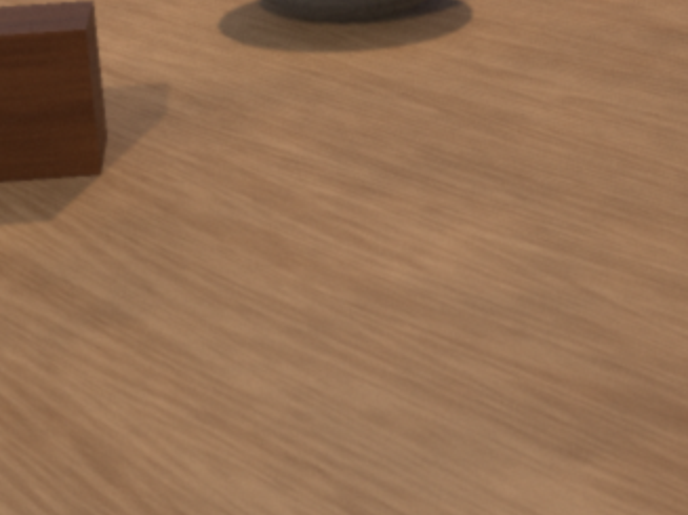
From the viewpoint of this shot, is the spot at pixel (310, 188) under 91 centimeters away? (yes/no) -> yes
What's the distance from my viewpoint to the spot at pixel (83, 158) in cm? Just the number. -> 45.2
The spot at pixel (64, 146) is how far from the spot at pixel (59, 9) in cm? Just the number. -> 4.5
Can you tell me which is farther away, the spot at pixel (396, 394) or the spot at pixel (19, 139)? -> spot at pixel (19, 139)
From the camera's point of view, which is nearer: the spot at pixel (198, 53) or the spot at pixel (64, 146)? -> spot at pixel (64, 146)
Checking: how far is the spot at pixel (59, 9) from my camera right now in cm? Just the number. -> 45.9
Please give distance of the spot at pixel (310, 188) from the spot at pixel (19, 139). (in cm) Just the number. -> 9.0
